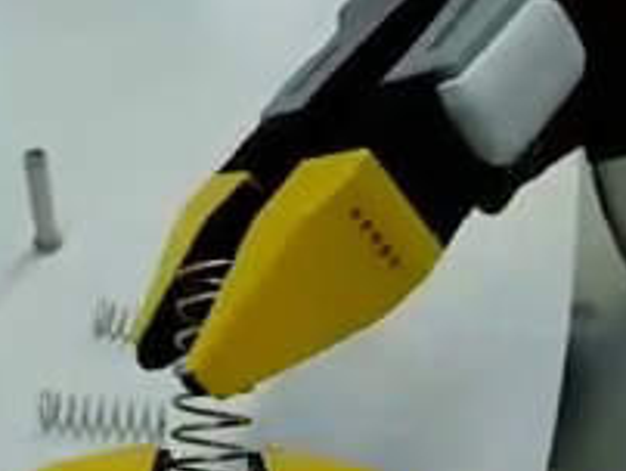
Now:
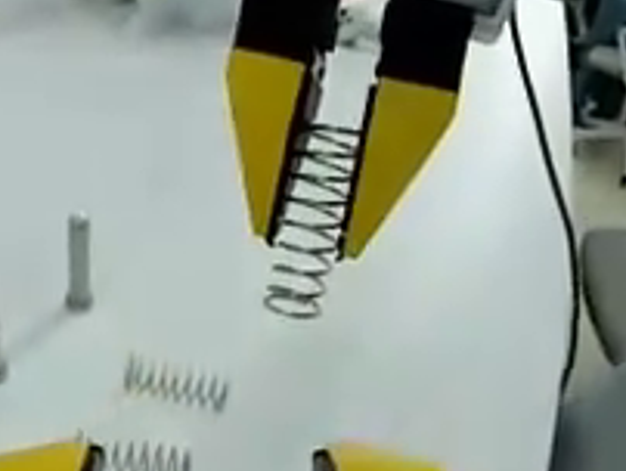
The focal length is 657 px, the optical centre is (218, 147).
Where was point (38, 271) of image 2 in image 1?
[4, 213]
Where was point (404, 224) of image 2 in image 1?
hidden
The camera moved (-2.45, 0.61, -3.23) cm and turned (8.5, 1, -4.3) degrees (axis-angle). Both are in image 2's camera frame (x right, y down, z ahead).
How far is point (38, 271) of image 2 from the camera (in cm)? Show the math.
Match in image 1: (4, 213)
Lens distortion: too large to triangulate
Depth by eye ≈ 38.3 cm
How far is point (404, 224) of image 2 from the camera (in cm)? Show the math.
Match in image 1: hidden, so can't triangulate
Depth by eye ≈ 47.8 cm
